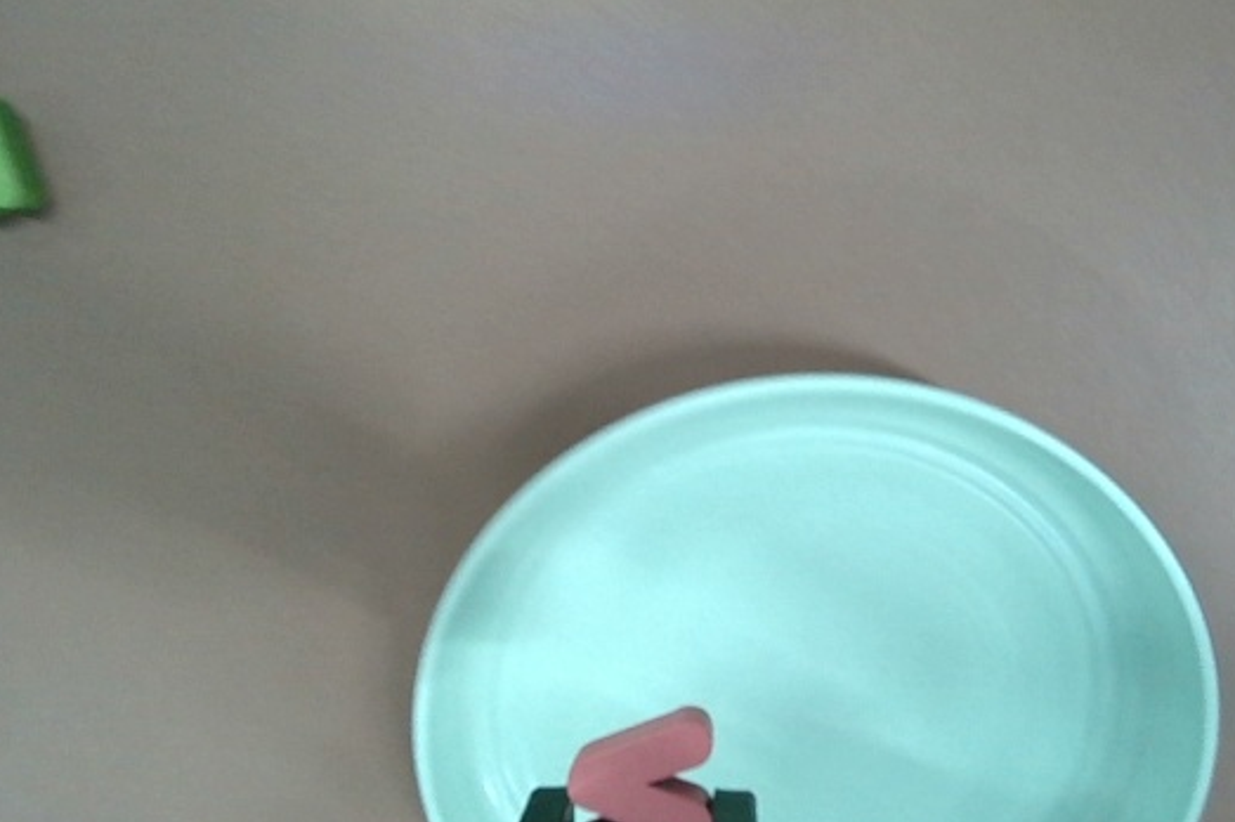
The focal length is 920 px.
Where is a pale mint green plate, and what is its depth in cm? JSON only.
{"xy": [941, 641], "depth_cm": 23.8}
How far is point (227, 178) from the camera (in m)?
0.208
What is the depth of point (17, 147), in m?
0.204
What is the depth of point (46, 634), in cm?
24.7
